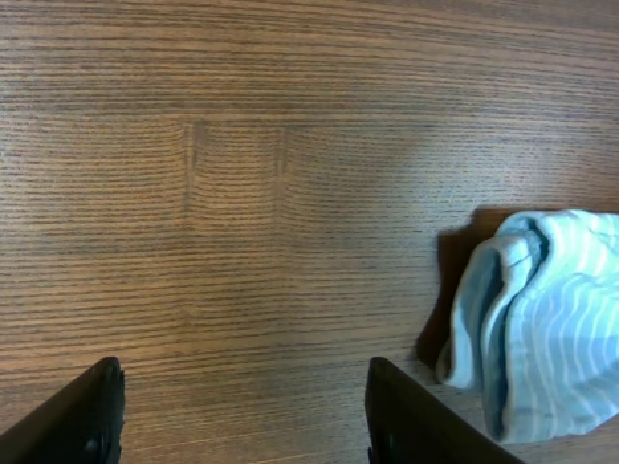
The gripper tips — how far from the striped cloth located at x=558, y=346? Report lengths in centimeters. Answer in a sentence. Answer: The striped cloth located at x=558, y=346 sits 20.2 centimeters from the gripper's fingertips.
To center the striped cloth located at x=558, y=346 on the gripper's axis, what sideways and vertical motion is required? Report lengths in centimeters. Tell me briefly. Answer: Move 15.8 centimeters to the right and 7.8 centimeters down.
